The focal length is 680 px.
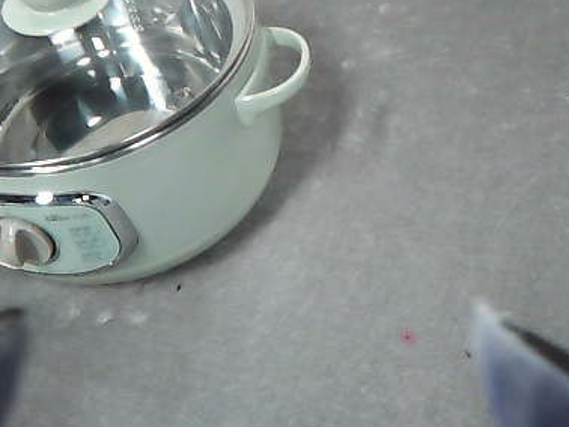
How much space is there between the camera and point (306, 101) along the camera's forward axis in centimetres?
57.0

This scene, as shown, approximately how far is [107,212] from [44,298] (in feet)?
0.412

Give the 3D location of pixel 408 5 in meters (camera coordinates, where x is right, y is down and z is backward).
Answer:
(0.116, -0.195, -0.632)

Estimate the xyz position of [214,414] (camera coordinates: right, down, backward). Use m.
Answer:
(-0.042, 0.121, -0.412)

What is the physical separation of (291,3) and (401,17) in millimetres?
108

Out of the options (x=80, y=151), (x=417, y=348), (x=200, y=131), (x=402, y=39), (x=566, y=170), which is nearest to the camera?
(x=200, y=131)

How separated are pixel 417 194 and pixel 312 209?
0.254ft

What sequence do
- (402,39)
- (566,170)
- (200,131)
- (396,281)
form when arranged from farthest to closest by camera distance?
1. (402,39)
2. (566,170)
3. (396,281)
4. (200,131)

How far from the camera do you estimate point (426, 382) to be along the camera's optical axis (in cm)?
41.0

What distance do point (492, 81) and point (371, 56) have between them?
0.106 meters

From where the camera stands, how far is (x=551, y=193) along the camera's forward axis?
483 millimetres

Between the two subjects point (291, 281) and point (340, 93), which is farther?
point (340, 93)

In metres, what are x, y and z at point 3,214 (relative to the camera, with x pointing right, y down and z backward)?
(-0.162, 0.000, -0.390)

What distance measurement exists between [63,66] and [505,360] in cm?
48.4

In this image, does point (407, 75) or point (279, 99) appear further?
point (407, 75)

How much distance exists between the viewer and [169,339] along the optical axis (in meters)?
0.447

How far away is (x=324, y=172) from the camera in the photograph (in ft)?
1.708

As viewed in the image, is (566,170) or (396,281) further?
(566,170)

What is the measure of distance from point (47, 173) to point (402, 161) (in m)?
0.265

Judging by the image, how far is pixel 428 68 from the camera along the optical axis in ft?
1.894

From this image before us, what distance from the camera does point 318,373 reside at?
1.382ft

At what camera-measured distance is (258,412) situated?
410 mm

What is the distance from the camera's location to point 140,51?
1.737 feet
